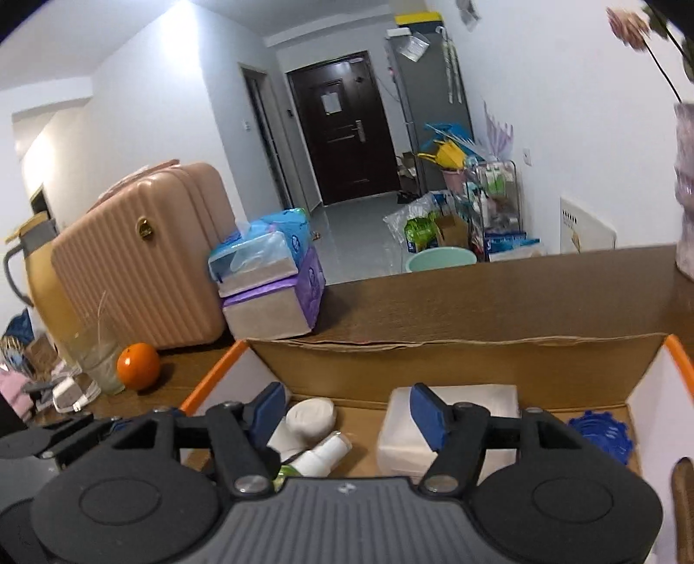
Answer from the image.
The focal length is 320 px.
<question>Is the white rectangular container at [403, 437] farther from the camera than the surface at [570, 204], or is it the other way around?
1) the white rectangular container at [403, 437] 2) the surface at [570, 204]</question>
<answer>2</answer>
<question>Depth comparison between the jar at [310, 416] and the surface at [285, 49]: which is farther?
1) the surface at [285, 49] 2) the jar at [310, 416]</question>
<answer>1</answer>
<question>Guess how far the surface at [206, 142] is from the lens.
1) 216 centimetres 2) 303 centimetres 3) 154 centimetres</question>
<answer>1</answer>
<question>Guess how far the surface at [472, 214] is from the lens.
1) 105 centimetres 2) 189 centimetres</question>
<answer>2</answer>
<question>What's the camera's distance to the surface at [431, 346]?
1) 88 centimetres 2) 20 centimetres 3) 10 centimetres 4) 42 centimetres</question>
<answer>2</answer>
